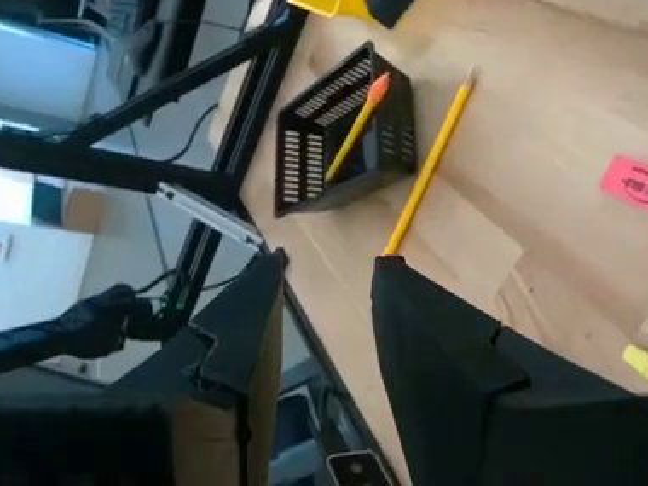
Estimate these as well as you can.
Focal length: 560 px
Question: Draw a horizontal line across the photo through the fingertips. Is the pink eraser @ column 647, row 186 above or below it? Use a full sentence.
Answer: The pink eraser @ column 647, row 186 appears above the fingertips in the photo.

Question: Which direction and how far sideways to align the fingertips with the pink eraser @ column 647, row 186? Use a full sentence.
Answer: The lateral move that lines the hand up with the pink eraser @ column 647, row 186 is 6.9 in right.

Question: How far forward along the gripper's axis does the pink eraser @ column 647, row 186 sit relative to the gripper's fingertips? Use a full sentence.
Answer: Along the gripper's pointing direction, the pink eraser @ column 647, row 186 lies ahead of the fingertips by 6.5 in.

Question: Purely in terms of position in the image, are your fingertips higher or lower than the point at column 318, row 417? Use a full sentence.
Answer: The fingertips are higher in the image.

